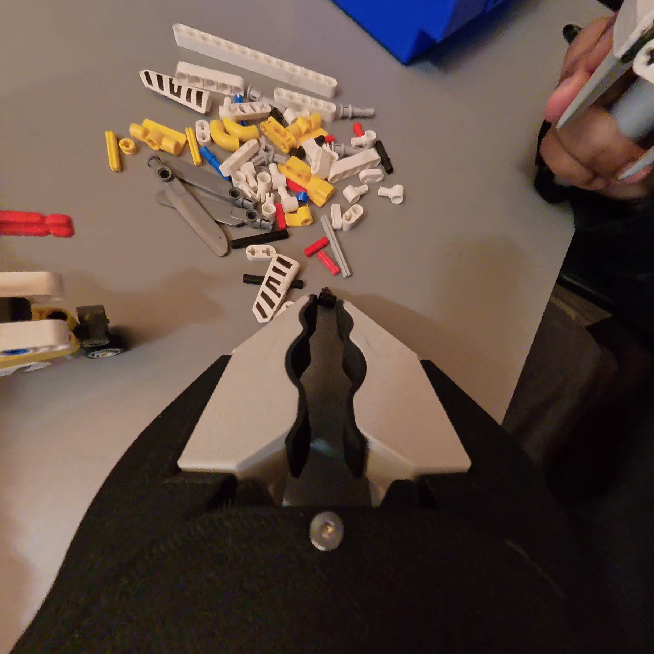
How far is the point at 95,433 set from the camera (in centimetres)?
12.7

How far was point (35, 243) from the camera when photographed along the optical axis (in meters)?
0.143

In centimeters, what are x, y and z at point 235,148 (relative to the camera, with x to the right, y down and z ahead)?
(-5.2, -10.2, 17.0)

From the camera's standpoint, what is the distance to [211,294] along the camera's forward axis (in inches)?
5.95

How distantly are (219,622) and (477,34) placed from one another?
380 mm

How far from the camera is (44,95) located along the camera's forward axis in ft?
0.538

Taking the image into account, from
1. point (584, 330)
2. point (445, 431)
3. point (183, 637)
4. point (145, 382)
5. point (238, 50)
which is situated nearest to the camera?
point (183, 637)

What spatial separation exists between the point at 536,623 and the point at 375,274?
150mm

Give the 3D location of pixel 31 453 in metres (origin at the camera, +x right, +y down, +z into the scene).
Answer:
(-0.121, 0.052, 0.121)

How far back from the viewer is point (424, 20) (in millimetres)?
190

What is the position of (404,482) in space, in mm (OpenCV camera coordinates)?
(16, 32, 59)

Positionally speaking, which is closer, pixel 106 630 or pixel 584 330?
pixel 106 630

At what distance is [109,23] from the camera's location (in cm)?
18.3

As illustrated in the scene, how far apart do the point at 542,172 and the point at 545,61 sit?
0.140 metres

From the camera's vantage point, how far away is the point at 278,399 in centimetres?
8.0

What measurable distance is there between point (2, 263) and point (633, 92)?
0.307 m

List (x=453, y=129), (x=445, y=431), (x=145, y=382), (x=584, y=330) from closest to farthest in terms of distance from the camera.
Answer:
(x=445, y=431) → (x=145, y=382) → (x=453, y=129) → (x=584, y=330)

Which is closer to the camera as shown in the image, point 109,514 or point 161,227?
point 109,514

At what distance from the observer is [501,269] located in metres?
0.187

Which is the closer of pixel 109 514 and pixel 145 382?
pixel 109 514

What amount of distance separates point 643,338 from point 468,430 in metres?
0.343

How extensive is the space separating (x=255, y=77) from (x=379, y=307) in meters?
0.172

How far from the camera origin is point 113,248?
0.488 ft
